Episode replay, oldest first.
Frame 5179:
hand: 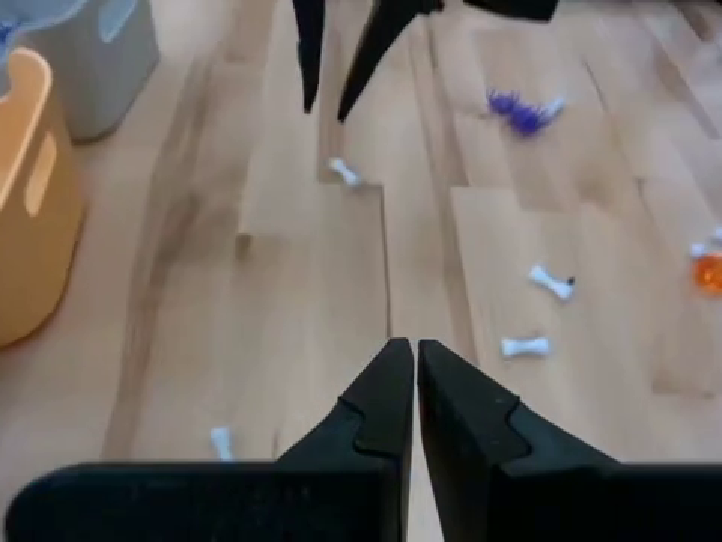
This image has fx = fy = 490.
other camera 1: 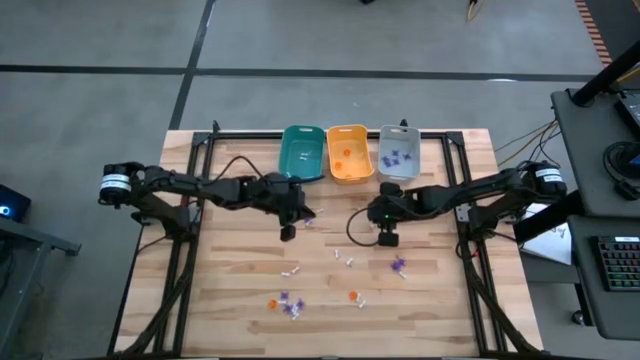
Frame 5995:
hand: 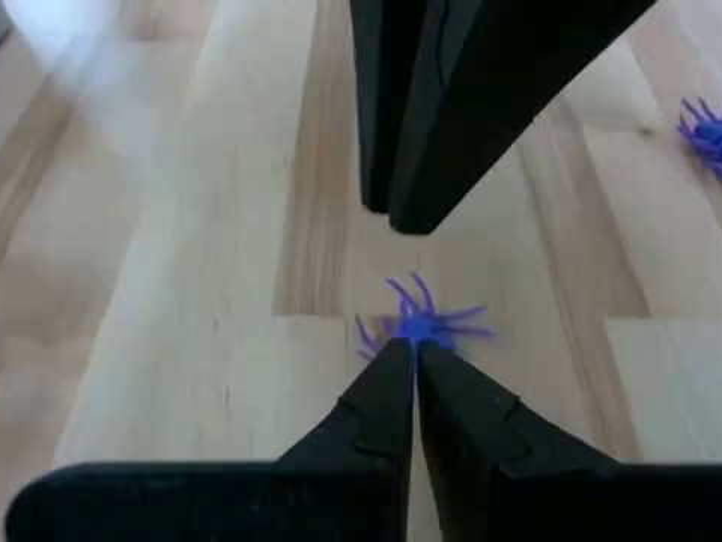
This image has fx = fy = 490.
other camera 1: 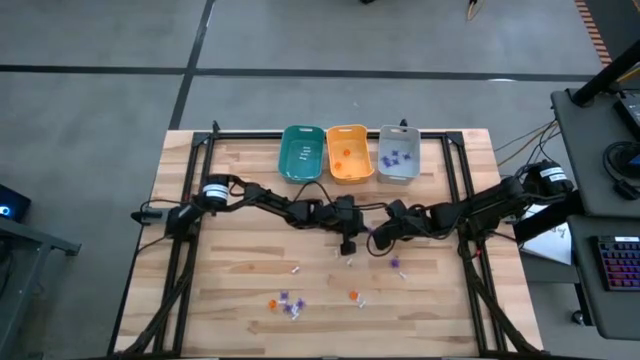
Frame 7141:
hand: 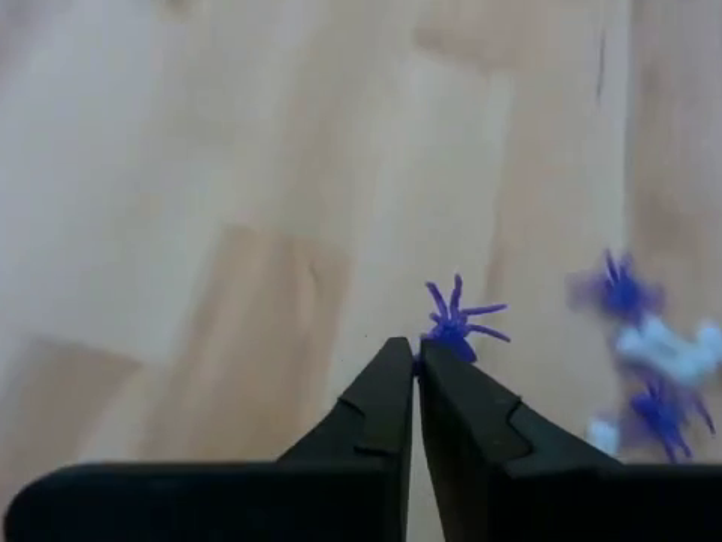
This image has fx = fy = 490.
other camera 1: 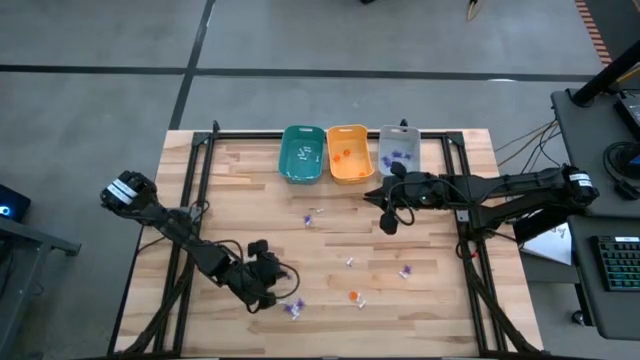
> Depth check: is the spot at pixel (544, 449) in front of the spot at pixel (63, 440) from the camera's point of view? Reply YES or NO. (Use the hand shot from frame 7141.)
YES
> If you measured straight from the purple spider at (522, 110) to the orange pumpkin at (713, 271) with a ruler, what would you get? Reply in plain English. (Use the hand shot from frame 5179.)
The purple spider at (522, 110) and the orange pumpkin at (713, 271) sit about 169 mm from each other.
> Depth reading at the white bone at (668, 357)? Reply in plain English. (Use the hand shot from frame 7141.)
As far as I can tell, the white bone at (668, 357) is 151 mm from the camera.
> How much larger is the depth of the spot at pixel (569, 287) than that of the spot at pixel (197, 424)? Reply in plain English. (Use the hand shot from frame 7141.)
The spot at pixel (569, 287) sits deeper in the scene than the spot at pixel (197, 424), by 25 mm.
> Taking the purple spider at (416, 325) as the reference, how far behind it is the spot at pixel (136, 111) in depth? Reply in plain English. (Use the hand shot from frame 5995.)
Taking the purple spider at (416, 325) as the reference, the spot at pixel (136, 111) is farther away by 50 mm.
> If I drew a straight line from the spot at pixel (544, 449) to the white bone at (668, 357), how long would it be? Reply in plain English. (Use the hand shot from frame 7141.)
Measured point to point, the spot at pixel (544, 449) and the white bone at (668, 357) are 118 mm apart.
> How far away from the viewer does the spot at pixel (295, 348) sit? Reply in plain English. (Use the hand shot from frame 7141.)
The distance from the camera to the spot at pixel (295, 348) comes out to 145 mm.
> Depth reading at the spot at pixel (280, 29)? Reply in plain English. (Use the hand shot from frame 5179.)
The distance from the camera to the spot at pixel (280, 29) is 414 mm.
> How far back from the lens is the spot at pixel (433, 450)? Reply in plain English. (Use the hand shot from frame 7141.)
In camera coordinates, the spot at pixel (433, 450) has a depth of 88 mm.
